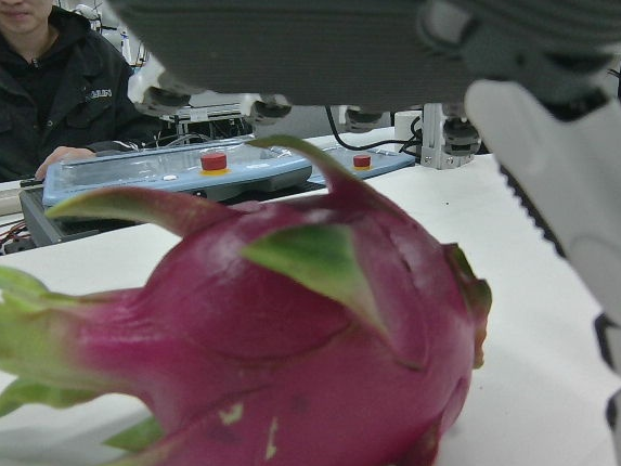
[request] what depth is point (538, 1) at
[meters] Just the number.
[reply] 0.064
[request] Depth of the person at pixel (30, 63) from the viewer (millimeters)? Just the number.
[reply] 1026
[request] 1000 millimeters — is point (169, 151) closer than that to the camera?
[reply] yep
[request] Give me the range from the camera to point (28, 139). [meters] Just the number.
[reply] 1.026
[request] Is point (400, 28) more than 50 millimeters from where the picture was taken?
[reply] yep
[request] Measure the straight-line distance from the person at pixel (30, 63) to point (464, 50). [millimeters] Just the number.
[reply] 1168
